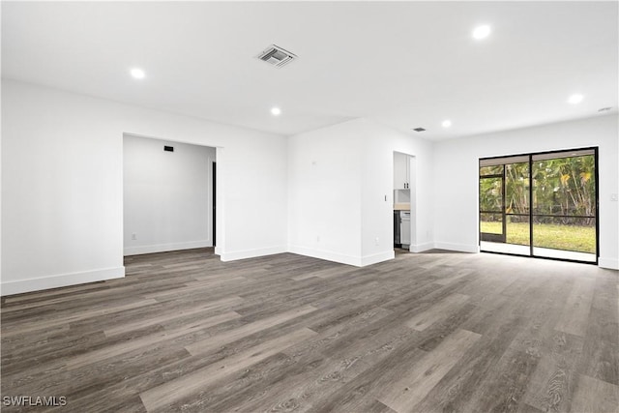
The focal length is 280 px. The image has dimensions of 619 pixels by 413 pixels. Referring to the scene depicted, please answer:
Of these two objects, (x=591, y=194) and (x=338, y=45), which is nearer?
(x=338, y=45)

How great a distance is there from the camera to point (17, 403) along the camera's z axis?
5.07ft

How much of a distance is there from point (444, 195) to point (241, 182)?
186 inches

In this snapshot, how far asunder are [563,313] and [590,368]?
1137mm

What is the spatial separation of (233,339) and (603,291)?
4.42 metres

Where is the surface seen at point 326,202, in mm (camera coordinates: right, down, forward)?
(333, -76, 5527)

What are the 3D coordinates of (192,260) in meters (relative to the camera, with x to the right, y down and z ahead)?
(-2.24, 1.04, 5.41)

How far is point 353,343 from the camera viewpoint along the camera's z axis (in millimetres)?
2205

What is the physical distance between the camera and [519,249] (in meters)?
6.43

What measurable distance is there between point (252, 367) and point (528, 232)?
6.27m

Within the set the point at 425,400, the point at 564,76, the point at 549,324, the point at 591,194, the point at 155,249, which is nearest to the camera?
the point at 425,400

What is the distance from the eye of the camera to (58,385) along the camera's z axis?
5.57 feet

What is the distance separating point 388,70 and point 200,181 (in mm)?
5396

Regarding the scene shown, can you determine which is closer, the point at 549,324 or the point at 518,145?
the point at 549,324

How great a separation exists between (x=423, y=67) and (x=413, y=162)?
11.3 ft

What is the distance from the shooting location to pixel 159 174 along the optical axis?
252 inches

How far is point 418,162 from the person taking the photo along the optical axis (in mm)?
6367

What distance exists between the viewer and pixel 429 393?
64.0 inches

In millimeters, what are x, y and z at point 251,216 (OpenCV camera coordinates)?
(-1182, 199, 5773)

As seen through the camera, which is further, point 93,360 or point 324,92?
point 324,92

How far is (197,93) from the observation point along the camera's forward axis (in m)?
3.86

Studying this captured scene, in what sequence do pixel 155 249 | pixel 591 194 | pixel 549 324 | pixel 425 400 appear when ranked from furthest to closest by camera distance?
pixel 155 249, pixel 591 194, pixel 549 324, pixel 425 400

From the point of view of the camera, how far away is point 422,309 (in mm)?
2900
